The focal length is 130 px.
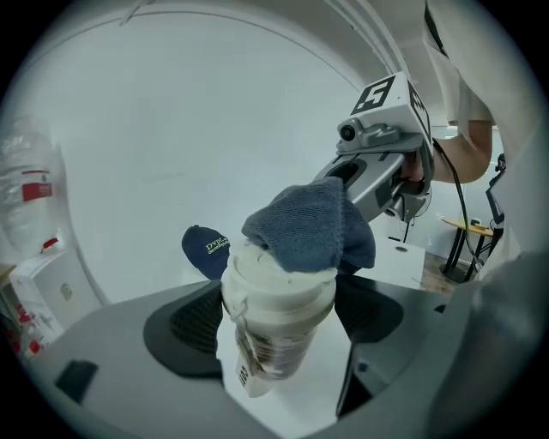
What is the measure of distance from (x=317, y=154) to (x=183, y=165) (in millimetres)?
734

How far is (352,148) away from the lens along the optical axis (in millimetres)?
122

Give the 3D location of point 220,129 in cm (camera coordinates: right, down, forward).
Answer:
(-23.7, -37.2, 46.1)

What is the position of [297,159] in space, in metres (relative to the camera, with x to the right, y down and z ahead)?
(0.118, -0.319, 0.682)

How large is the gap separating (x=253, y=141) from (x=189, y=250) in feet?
1.698

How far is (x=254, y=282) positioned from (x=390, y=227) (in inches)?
34.91

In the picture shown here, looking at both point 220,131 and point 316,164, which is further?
point 316,164

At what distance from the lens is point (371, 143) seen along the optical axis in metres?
0.097

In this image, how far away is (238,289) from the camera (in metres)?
0.061

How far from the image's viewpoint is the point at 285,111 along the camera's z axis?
1.919ft

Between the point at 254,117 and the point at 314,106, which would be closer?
the point at 254,117

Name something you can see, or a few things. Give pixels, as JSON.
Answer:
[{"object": "dark blue cloth", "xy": [310, 229]}, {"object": "clear plastic drink cup", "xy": [276, 321]}]

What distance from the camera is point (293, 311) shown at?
58mm

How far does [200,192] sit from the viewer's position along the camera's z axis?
0.478 metres

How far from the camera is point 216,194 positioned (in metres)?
0.513

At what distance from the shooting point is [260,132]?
55.0cm

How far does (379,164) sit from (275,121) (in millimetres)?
674

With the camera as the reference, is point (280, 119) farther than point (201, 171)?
Yes
